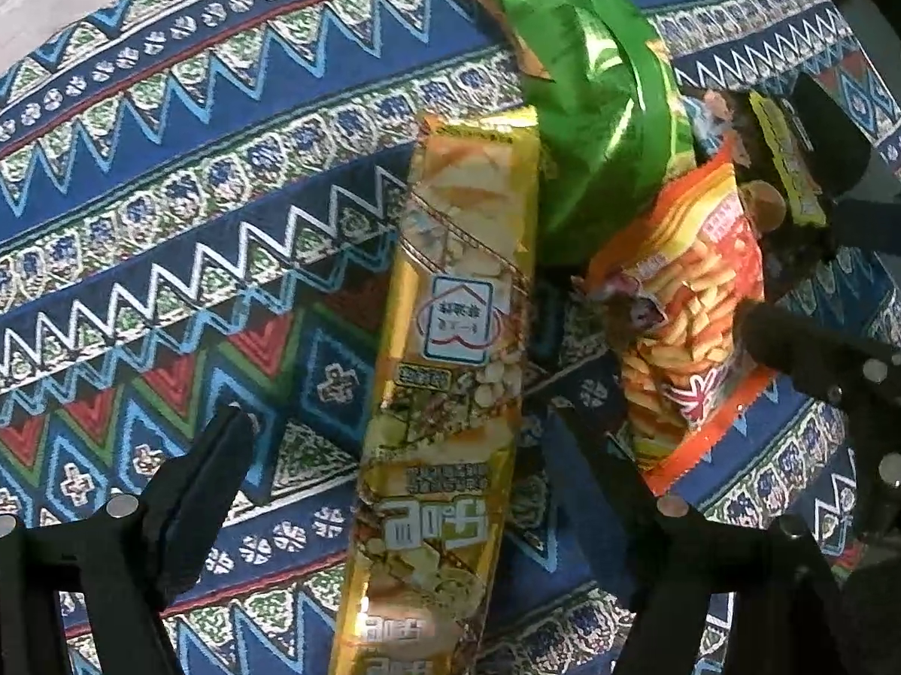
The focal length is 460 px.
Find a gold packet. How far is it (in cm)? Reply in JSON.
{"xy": [438, 452], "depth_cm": 11.5}
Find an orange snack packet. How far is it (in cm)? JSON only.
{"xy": [681, 268], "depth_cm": 11.2}
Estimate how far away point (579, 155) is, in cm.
13.2
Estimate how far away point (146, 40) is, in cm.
16.2
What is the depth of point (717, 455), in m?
0.139
